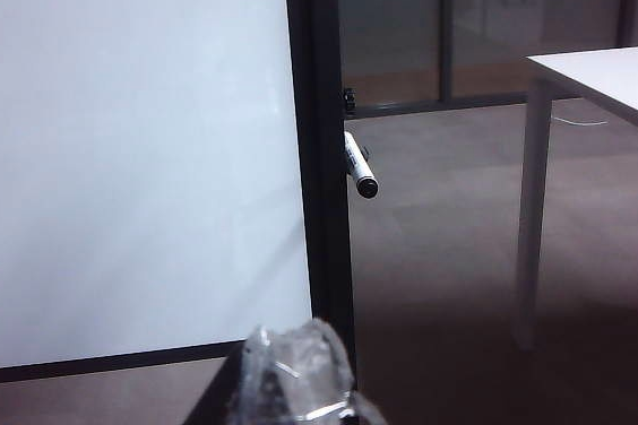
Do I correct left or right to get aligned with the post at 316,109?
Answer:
right
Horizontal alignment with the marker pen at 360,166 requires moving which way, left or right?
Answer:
right
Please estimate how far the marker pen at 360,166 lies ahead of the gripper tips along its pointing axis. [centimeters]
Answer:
28.7 centimeters
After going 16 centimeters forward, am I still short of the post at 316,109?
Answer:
yep
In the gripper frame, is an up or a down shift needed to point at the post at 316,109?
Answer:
down
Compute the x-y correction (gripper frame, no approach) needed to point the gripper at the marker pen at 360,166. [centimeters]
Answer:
5.2 centimeters right / 14.6 centimeters down
